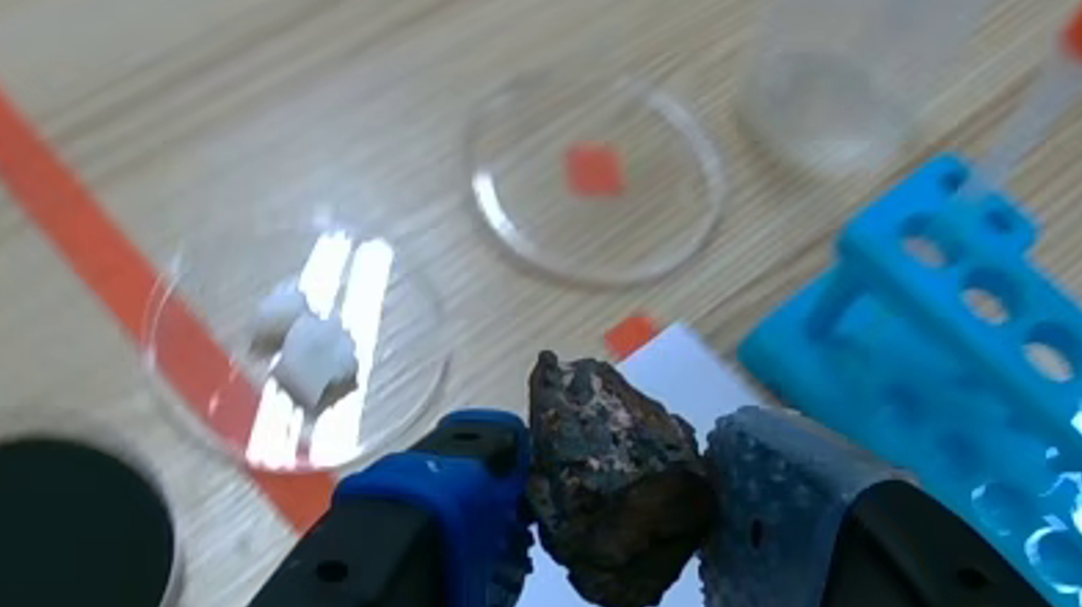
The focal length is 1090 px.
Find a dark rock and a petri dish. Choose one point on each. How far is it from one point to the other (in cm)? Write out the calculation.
Dark rock: pixel (622, 506), depth ≈ 13.4 cm
Petri dish: pixel (592, 172), depth ≈ 38.2 cm
Difference in the image plane ≈ 11.0 cm
Depth difference = 38.2 - 13.4 = 24.8 cm
Distance = √(difference in the image plane² + depth difference²) = √(11.0² + 24.8²) = 27.1 cm
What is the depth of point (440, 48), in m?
0.401
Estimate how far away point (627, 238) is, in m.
0.370
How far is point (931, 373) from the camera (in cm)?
32.2
